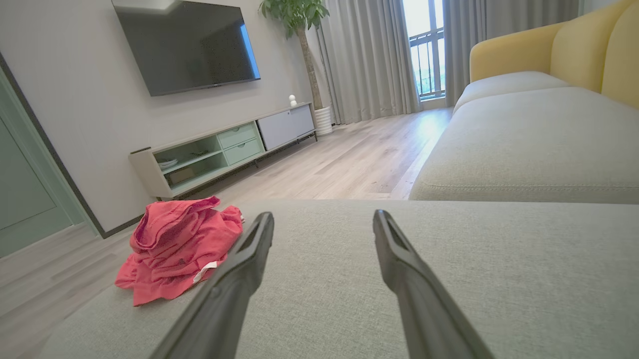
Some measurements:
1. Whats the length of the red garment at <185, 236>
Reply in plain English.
The actual length of the red garment at <185, 236> is close to 166mm.
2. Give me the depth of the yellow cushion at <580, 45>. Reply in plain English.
Seen from the camera, the yellow cushion at <580, 45> lies at a depth of 1202mm.
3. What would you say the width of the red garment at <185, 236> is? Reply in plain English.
A gripper closing on the red garment at <185, 236> needs an opening of about 106mm.
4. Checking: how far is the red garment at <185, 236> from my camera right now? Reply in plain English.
In this image, the depth of the red garment at <185, 236> is roughly 369mm.
